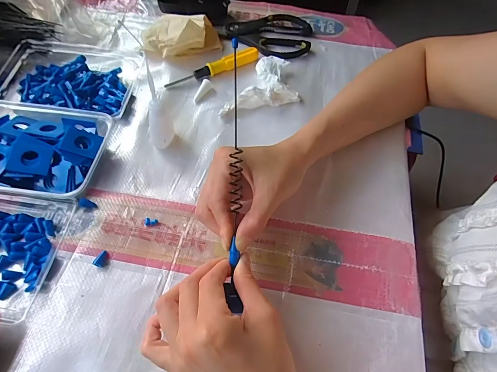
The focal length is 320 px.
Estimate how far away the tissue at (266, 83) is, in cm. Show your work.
Edges: (218, 114), (300, 98)
Real size across the line of sight ≈ 11.3 cm
Apparent size = √((300 - 218)² + (114 - 98)²) = 84 px
Depth = focal length · real size / apparent size = 320 · 11.3 / 84 = 43.0 cm
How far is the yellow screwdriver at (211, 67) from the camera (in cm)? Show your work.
Edges: (164, 85), (258, 52)
Real size across the line of sight ≈ 14.1 cm
Apparent size = √((258 - 164)² + (85 - 52)²) = 100 px
Depth = focal length · real size / apparent size = 320 · 14.1 / 100 = 45.1 cm
